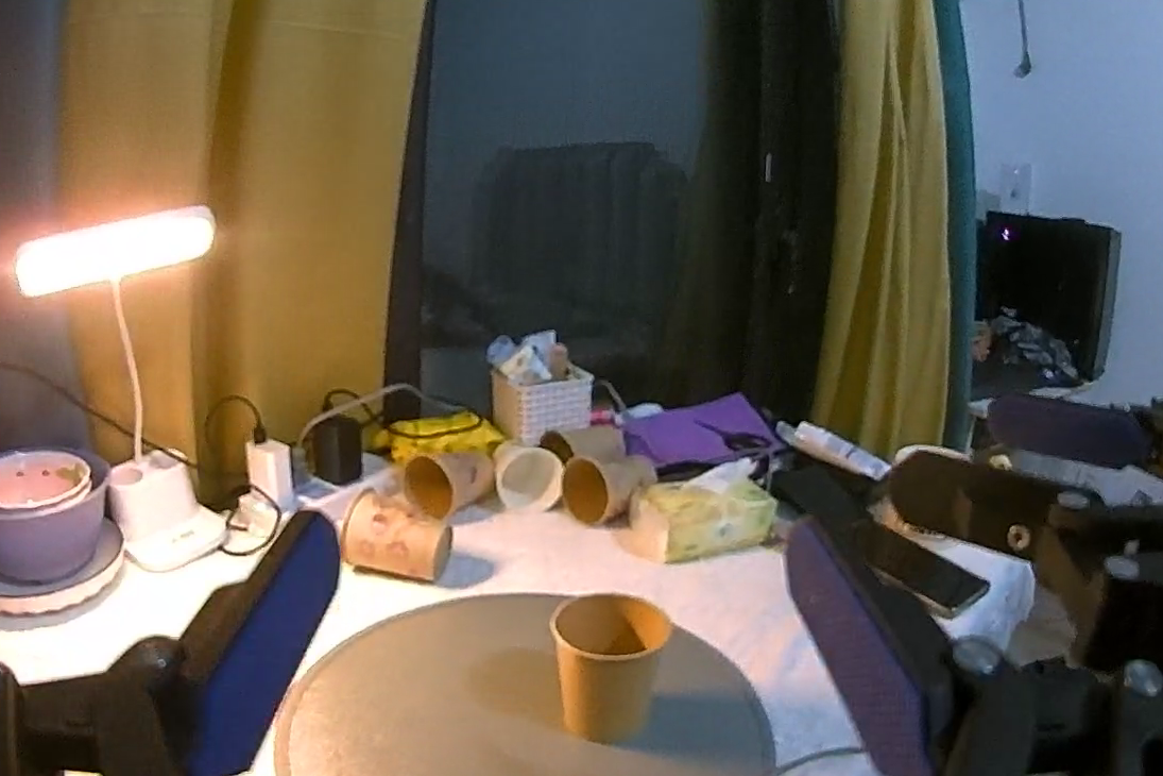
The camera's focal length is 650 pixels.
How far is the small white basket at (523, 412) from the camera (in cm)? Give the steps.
Real span ≈ 11.8 cm
Edges: (493, 407), (591, 404)
Span in the image = √((591 - 493)² + (407 - 404)²) = 98 px
Distance = focal length × real span / span in the image = 650 × 11.8 / 98 = 78.3 cm
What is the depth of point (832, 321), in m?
1.252
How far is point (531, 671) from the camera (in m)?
0.423
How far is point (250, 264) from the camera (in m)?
0.584
